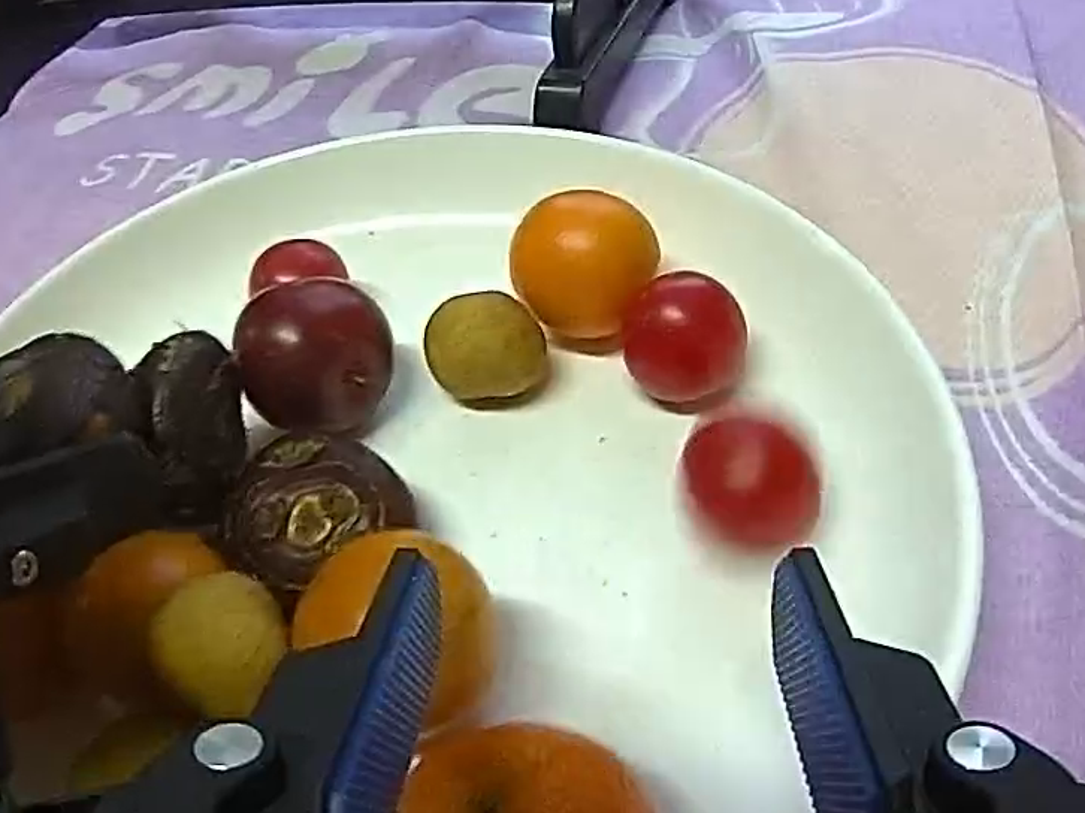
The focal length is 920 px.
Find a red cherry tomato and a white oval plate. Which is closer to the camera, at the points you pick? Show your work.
Red cherry tomato: at (682, 329), depth: about 20.6 cm
White oval plate: at (632, 632), depth: about 17.8 cm
Compare the depths: 17.8 < 20.6
Closer: white oval plate
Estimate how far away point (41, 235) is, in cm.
29.7
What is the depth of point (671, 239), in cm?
24.4
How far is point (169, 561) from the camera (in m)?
0.16
